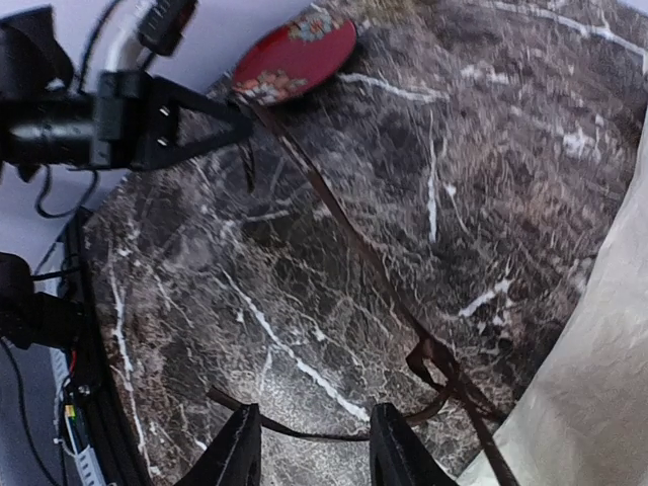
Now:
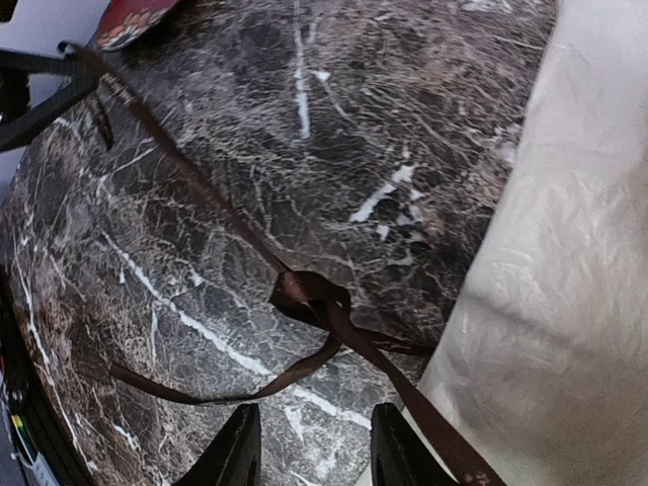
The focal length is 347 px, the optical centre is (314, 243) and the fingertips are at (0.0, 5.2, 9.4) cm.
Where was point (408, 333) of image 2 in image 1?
[486, 404]
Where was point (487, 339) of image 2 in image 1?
[545, 415]
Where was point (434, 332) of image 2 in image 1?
[505, 406]
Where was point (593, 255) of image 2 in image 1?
[626, 367]
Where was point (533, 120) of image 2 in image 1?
[602, 260]
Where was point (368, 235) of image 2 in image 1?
[469, 327]
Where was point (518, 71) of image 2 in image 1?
[598, 214]
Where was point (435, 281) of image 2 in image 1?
[512, 369]
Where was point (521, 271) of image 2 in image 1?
[576, 372]
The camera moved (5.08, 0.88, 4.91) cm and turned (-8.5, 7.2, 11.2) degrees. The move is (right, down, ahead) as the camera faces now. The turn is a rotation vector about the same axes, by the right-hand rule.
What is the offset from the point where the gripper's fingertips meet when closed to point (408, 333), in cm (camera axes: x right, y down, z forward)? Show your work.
Match in image 1: (486, 404)
Lens distortion: too large to triangulate
Depth by eye ≈ 14.9 cm
Right of the camera ≈ 4.2 cm
Down from the camera ≈ 4.0 cm
From the fingertips = (right, down, depth) - fingertips = (4.2, 4.0, 14.9) - (0.0, 5.2, 9.4) = (4.2, -1.2, 5.5) cm
Between the fingers? no
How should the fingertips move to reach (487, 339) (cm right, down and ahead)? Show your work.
Match in image 1: (545, 415)
Lens distortion: too large to triangulate
Depth by eye ≈ 11.7 cm
Right of the camera ≈ 6.5 cm
Down from the camera ≈ 3.6 cm
From the fingertips = (right, down, depth) - fingertips = (6.5, 3.6, 11.7) - (0.0, 5.2, 9.4) = (6.5, -1.6, 2.3) cm
Between the fingers? no
